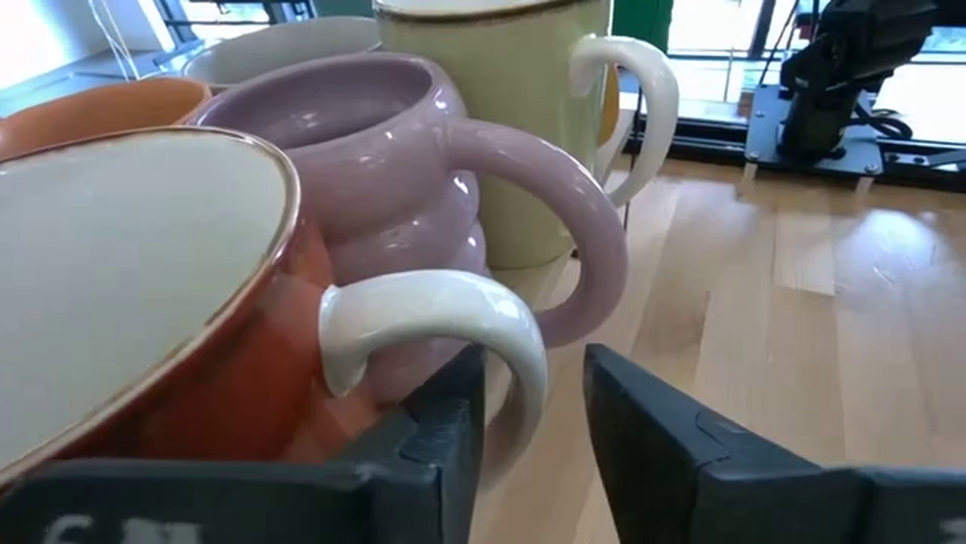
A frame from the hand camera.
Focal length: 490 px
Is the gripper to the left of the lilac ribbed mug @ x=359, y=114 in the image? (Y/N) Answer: N
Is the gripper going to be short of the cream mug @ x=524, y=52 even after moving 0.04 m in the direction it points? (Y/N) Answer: Y
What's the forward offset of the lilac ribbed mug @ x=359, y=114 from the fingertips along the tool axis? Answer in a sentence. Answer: In the pointing direction, the distance still to close between the jaws and the lilac ribbed mug @ x=359, y=114 is 9.0 cm.
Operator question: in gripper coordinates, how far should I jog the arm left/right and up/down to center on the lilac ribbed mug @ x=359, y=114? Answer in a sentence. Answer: The sideways and vertical offset from the gripper's axis to the lilac ribbed mug @ x=359, y=114 is 5.7 cm left and 5.0 cm up.
